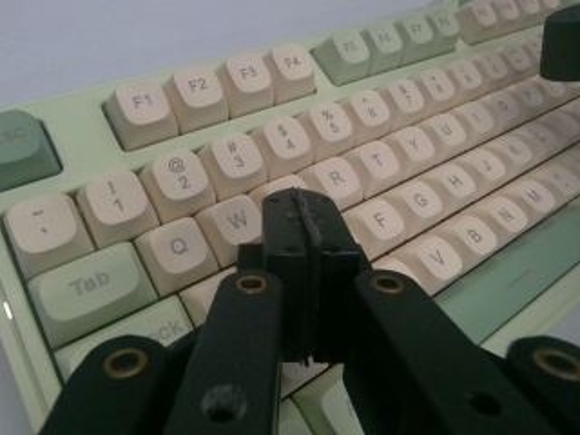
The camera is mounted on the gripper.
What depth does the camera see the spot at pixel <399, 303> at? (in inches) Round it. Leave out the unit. 3
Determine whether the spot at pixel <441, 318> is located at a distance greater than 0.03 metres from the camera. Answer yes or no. Yes
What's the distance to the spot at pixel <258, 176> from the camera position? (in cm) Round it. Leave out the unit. 12
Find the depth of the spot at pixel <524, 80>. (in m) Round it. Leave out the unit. 0.19
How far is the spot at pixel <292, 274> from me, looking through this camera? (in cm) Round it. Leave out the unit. 8
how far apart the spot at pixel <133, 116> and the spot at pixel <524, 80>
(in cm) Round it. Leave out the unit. 18
